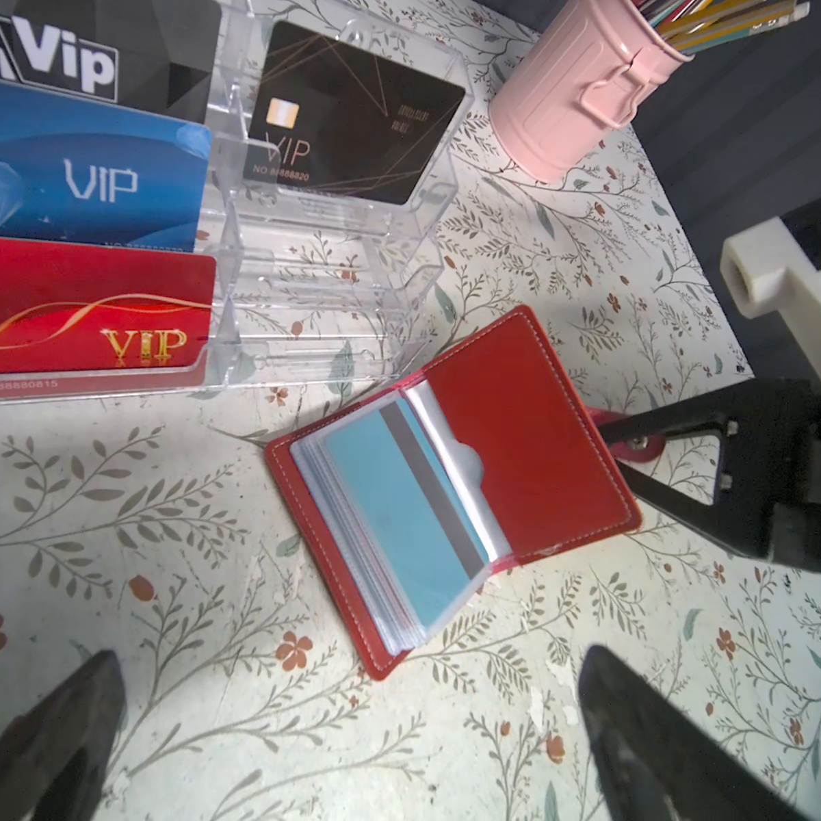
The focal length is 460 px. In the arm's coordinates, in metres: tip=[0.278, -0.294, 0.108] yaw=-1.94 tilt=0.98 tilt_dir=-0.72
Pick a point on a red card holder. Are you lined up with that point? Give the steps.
Red card holder: at (555, 491)
Spot straight below the gripper: (225, 661)
Gap right in the picture ≈ 0.132 m
Gap up in the picture ≈ 0.064 m
Picture right, in the arm's axes = (cos(yaw), sin(yaw)) = (cos(-1.94), sin(-1.94)) = (-0.361, -0.933)
Picture up, in the arm's axes = (-sin(yaw), cos(yaw)) = (0.933, -0.361)
Move = gap right · picture right + gap up · picture up = 0.132 · (-0.361, -0.933) + 0.064 · (0.933, -0.361) = (0.012, -0.146) m
New position = tip + move = (0.278, -0.294) + (0.012, -0.146) = (0.290, -0.440) m
Length of the move = √(0.012² + (-0.146)²) = 0.146 m
Lined up (within 0.02 m)? 0.146 ≥ 0.02, so no
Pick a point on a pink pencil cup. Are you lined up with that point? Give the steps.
Pink pencil cup: at (601, 58)
Spot straight below the gripper: (225, 661)
Gap right in the picture ≈ 0.199 m
Gap up in the picture ≈ 0.349 m
Picture right, in the arm's axes = (cos(yaw), sin(yaw)) = (cos(-1.94), sin(-1.94)) = (-0.361, -0.933)
Picture up, in the arm's axes = (-sin(yaw), cos(yaw)) = (0.933, -0.361)
Move = gap right · picture right + gap up · picture up = 0.199 · (-0.361, -0.933) + 0.349 · (0.933, -0.361) = (0.254, -0.312) m
New position = tip + move = (0.278, -0.294) + (0.254, -0.312) = (0.532, -0.606) m
Length of the move = √(0.254² + (-0.312)²) = 0.402 m
Lined up (within 0.02 m)? 0.402 ≥ 0.02, so no
